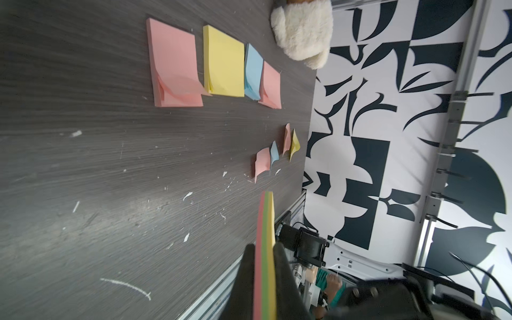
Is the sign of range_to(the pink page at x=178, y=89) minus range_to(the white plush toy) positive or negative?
Negative.

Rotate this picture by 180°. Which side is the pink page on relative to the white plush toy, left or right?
Right.

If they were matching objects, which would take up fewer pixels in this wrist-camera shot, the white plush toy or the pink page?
The white plush toy.

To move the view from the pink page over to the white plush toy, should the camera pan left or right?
Right.

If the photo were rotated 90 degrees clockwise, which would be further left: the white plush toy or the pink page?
The pink page.

